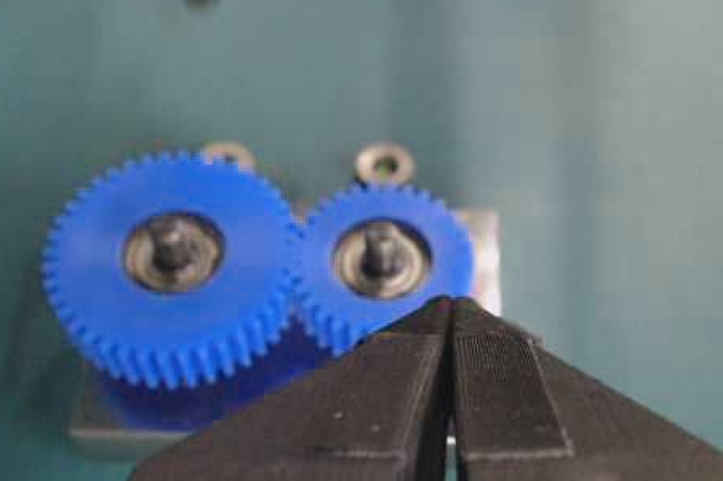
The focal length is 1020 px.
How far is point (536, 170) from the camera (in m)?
0.462
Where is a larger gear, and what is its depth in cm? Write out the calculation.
Pixel: (165, 328)
Edges: (44, 255), (290, 284)
Size in pixels = sqrt((290 - 44)**2 + (284 - 255)**2) = 248 px
Physical size ~ 8.3 cm
Distance from the camera = focal length * physical size / size in pixels = 1020 * 8.3 / 248 = 34.1 cm
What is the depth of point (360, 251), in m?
0.350
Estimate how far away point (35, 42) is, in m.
0.476
